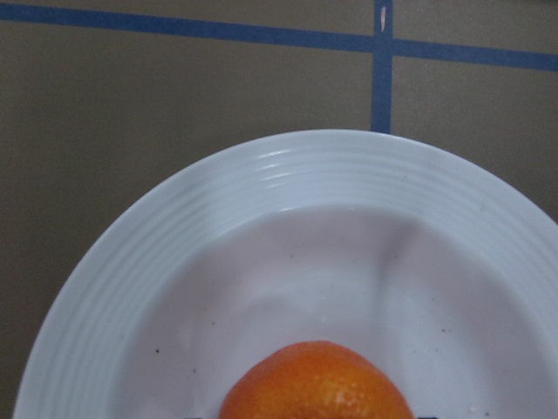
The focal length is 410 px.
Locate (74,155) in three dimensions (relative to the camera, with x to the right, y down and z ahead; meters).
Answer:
(-0.097, -0.027, 0.192)

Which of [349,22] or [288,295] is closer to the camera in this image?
[288,295]

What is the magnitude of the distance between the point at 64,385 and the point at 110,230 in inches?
2.16

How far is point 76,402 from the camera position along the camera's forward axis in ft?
0.455

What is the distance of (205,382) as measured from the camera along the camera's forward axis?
15.9cm

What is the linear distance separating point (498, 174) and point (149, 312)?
6.67 inches

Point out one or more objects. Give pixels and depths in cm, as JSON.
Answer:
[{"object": "orange", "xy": [318, 384], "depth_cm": 13.4}, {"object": "plate", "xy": [289, 182], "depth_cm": 15.8}]

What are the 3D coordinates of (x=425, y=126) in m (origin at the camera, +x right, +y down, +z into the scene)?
(0.072, -0.042, 0.201)

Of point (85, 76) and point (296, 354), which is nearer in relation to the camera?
point (296, 354)

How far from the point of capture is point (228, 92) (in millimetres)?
201

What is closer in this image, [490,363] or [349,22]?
[490,363]

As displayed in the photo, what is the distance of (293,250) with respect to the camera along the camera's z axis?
16.4cm

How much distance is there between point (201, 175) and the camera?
0.504ft

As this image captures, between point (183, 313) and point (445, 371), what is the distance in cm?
10.8

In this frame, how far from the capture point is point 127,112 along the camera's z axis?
198mm

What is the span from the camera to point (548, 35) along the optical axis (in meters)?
0.216

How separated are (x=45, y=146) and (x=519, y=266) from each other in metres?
0.212

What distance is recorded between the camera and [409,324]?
169mm
